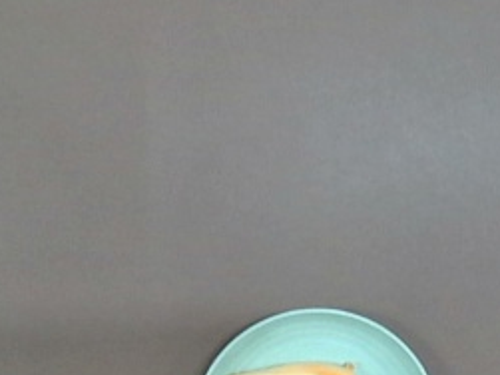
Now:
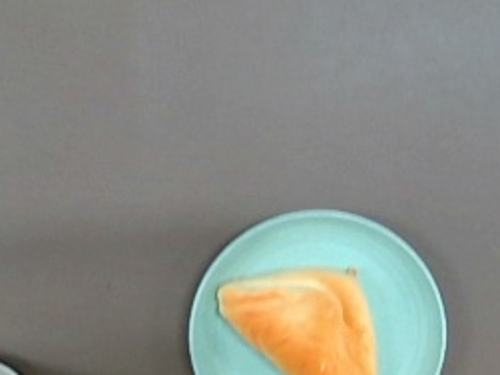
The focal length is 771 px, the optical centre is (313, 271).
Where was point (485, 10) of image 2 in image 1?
[469, 124]
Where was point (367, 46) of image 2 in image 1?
[362, 156]
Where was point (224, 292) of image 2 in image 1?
out of view
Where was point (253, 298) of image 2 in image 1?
out of view
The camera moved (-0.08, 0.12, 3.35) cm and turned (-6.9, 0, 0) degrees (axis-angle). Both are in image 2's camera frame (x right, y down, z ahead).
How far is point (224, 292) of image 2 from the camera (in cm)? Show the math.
In image 1: out of view, so can't triangulate
Estimated depth ≈ 59.1 cm
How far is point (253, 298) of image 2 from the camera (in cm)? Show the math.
In image 1: out of view, so can't triangulate
Estimated depth ≈ 58.0 cm
